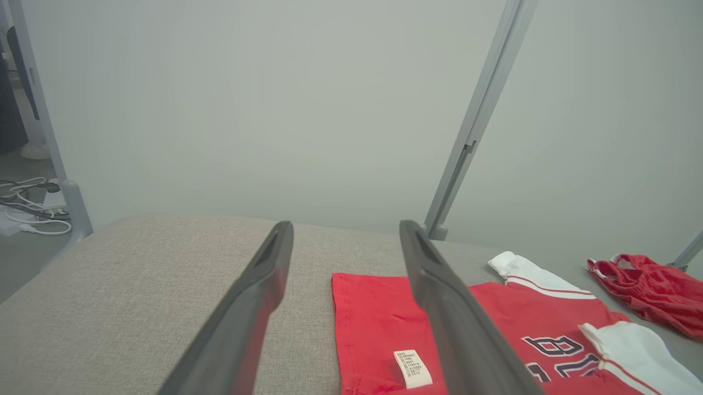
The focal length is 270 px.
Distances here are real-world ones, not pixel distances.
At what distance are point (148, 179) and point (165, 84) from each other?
246 mm

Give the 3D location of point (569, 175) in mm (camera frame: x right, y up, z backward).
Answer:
(625, 49, -760)

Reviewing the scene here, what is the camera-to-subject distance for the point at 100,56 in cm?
53.6

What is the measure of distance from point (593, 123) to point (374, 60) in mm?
603

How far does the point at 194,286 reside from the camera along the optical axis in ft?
1.009

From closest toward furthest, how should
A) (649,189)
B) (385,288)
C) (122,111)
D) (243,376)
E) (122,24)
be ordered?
(243,376), (385,288), (122,24), (122,111), (649,189)

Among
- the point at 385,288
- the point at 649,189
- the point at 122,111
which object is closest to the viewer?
the point at 385,288

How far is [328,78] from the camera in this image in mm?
597

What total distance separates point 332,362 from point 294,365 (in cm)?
3.5

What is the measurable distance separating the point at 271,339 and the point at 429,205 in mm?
605

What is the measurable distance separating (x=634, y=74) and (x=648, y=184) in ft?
1.225

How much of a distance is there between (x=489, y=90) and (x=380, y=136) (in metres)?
0.280

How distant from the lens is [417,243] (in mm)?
90

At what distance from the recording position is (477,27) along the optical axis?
1.865 ft

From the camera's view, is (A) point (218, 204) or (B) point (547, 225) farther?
(B) point (547, 225)

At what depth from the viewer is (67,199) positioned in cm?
68.5

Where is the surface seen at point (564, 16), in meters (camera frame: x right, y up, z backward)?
(0.467, 0.385, -0.566)

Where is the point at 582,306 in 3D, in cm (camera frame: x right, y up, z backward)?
(33.4, -16.5, -37.7)

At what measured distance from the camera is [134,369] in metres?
0.219

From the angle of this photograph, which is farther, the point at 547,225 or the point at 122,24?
the point at 547,225

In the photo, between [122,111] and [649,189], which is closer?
[122,111]

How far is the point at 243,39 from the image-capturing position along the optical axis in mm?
549

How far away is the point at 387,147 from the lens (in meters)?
0.684
